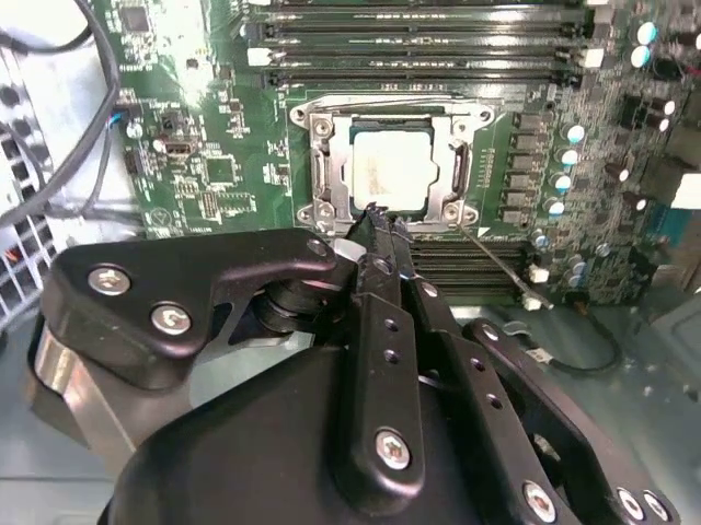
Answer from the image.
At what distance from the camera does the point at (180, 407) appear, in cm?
6.8 cm
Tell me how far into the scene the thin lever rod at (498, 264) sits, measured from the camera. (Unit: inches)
10.1 in
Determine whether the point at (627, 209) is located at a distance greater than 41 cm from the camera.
No
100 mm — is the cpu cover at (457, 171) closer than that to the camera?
No
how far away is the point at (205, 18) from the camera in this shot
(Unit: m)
0.200 m
